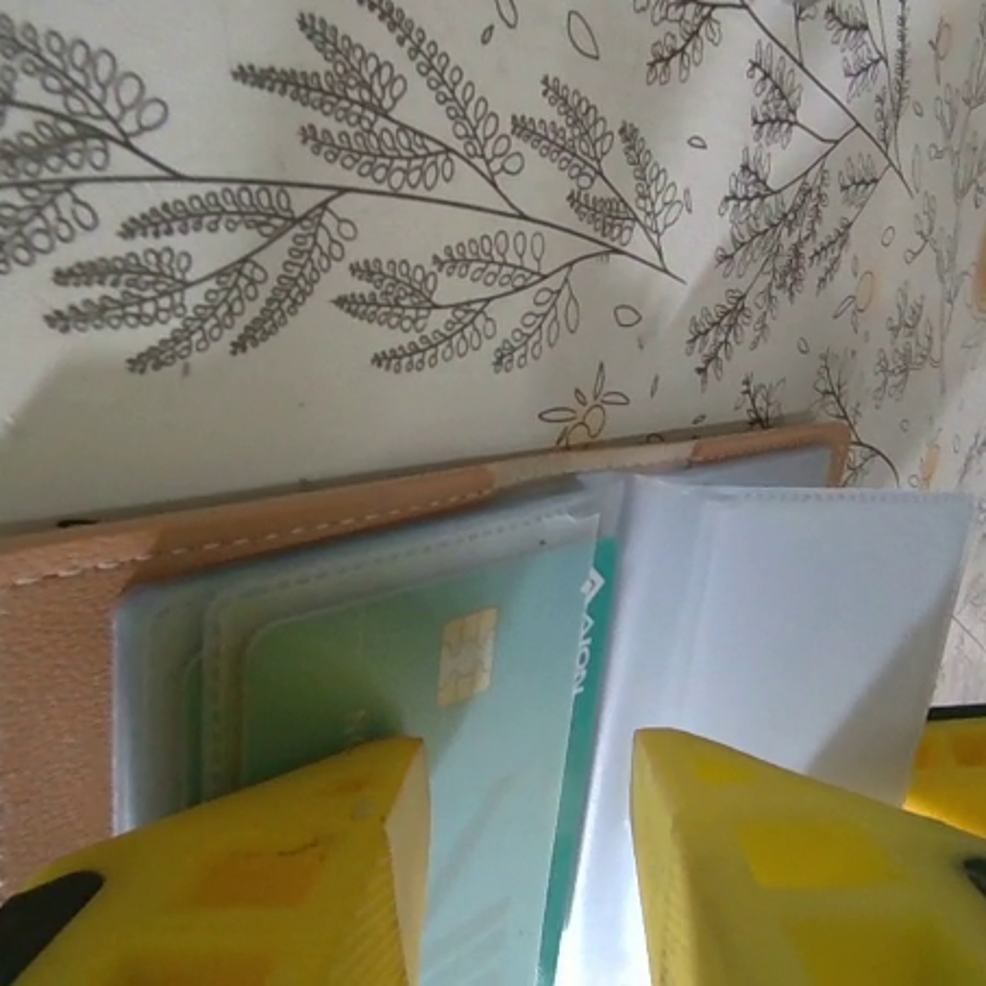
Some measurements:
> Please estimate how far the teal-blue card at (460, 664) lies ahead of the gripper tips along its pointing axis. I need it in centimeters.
0.8 cm
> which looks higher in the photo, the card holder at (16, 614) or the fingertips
the card holder at (16, 614)
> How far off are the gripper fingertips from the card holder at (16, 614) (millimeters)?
54 mm
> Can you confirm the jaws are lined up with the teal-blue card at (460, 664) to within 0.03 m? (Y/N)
Y
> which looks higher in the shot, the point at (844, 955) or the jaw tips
the jaw tips
